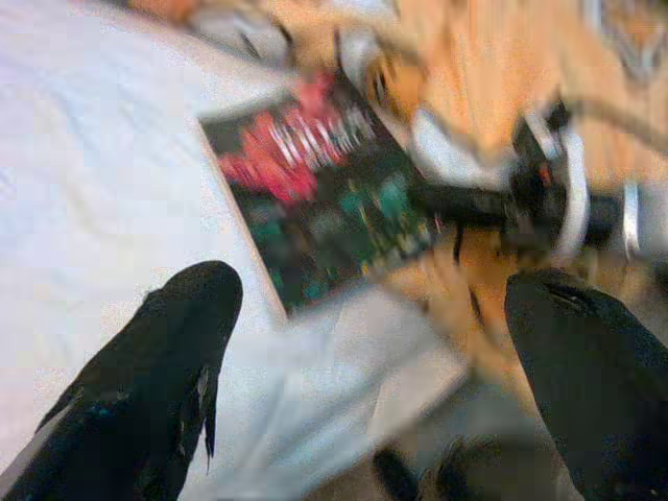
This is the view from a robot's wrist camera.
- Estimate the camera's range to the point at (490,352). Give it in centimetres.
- I'd estimate 38.4cm.
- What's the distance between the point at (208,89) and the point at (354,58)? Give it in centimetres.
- Best guess: 14.6cm.
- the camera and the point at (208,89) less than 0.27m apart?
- No
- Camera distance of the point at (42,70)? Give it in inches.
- Somewhere near 15.7in.
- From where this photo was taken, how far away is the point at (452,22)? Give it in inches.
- About 18.2in from the camera.
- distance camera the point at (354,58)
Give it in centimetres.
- I'd say 40.7cm.
